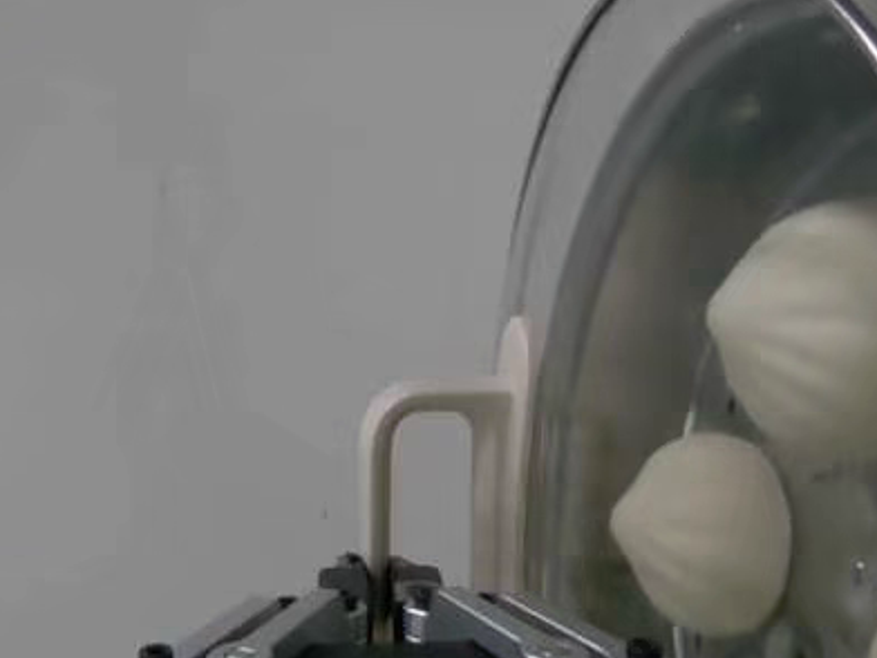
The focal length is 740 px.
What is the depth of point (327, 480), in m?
0.541
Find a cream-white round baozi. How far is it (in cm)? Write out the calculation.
Pixel: (701, 509)
Edges: (664, 449), (759, 624)
Apparent size = sqrt((759 - 664)^2 + (624 - 449)^2) = 199 px
True size ≈ 7.0 cm
Depth = focal length * true size / apparent size = 740 * 7.0 / 199 = 26.0 cm
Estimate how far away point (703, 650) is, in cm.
31.0
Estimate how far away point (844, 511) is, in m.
0.235
